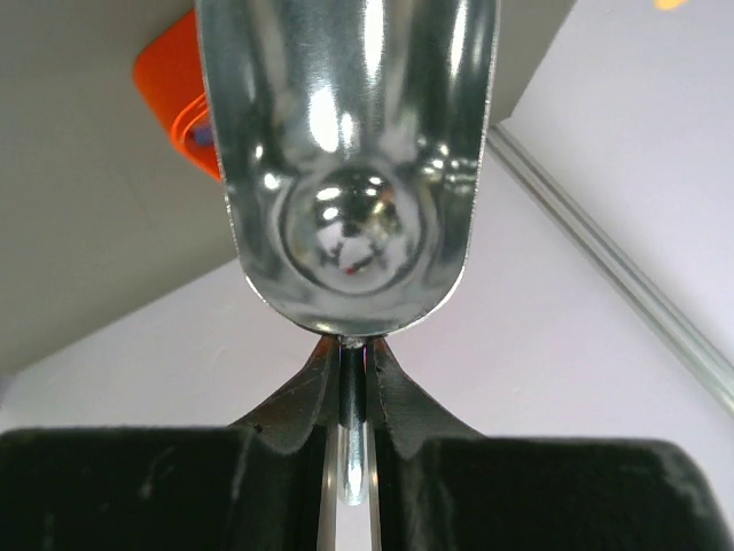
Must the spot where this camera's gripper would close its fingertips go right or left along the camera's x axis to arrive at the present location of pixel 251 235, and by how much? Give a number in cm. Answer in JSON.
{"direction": "left", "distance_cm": 2.4}

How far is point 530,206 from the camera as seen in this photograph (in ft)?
2.186

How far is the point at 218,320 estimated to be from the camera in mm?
520

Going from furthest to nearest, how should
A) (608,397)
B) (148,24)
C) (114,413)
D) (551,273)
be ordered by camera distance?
1. (551,273)
2. (608,397)
3. (114,413)
4. (148,24)

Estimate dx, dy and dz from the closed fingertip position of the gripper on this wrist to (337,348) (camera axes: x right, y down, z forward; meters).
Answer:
(-0.004, -0.001, -0.027)

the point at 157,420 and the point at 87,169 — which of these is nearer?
the point at 87,169

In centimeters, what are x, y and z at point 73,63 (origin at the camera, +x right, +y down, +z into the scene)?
(-15.9, -11.7, 24.1)

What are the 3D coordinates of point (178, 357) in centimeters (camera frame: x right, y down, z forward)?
(-20.9, 8.7, 49.7)

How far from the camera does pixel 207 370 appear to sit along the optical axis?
49.8 centimetres

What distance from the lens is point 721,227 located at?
0.507 meters

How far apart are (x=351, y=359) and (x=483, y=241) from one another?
0.545m

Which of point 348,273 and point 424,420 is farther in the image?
point 348,273

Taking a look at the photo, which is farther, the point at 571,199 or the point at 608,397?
the point at 571,199

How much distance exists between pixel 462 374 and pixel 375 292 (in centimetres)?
45.5

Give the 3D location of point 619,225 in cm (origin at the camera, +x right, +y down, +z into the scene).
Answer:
(35.0, -7.4, 61.8)

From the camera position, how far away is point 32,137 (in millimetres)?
260

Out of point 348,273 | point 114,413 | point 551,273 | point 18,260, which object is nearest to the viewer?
point 348,273

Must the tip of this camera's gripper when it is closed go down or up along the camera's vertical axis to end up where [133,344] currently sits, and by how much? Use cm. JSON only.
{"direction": "down", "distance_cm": 5.2}

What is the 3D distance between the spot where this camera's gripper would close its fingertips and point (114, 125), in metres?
0.241

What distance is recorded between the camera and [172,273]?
475 millimetres

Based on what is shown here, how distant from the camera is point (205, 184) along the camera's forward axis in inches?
15.38

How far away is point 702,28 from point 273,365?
0.558 m

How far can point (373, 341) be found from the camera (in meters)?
0.127

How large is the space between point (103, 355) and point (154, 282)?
3.96 inches

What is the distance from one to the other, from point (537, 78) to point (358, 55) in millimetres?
612

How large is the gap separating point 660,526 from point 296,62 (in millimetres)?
98

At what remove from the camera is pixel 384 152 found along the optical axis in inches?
4.20
